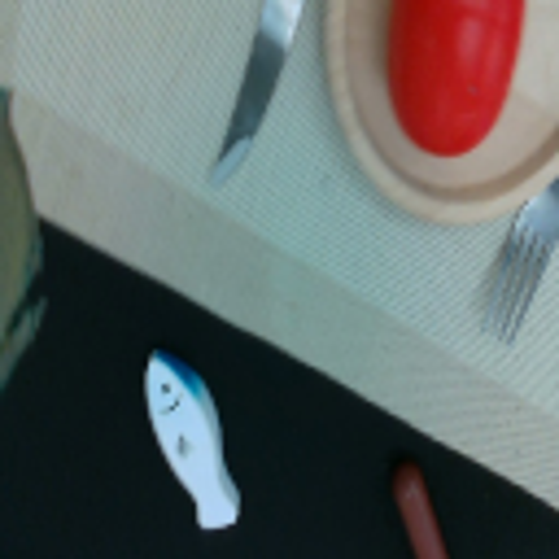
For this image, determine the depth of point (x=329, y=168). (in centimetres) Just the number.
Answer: 26.7
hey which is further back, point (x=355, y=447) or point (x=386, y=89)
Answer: point (x=355, y=447)
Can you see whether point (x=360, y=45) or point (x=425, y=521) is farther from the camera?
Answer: point (x=425, y=521)
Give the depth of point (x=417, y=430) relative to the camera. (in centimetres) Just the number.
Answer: 33.2
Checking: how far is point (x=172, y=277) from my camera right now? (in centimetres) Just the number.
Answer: 28.7
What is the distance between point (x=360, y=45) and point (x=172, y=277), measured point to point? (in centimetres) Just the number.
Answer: 13.0
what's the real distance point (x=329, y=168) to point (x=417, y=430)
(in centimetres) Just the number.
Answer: 14.3
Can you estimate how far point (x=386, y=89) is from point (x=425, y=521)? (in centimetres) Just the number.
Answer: 20.4
